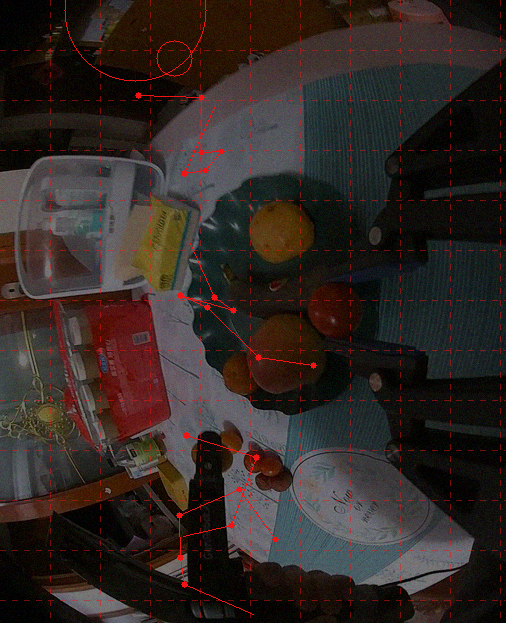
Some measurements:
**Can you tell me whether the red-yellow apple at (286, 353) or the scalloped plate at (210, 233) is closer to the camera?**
Going with the red-yellow apple.

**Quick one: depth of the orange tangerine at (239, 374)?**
About 24.0 centimeters.

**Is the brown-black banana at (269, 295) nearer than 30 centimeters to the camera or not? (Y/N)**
Y.

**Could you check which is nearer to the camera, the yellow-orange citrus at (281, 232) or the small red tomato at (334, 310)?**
The small red tomato is closer.

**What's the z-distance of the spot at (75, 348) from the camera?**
That's 34.0 centimeters.

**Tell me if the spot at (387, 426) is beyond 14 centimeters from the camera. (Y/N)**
Y.

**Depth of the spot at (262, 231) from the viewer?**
I'd say 18.1 centimeters.

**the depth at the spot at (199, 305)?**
Its depth is about 30.4 centimeters.

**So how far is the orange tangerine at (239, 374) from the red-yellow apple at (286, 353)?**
I'd say 8.7 centimeters.

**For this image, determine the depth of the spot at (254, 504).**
Roughly 34.0 centimeters.

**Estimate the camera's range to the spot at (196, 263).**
That's 29.1 centimeters.

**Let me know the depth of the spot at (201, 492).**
The camera is 8.9 centimeters from the spot at (201, 492).

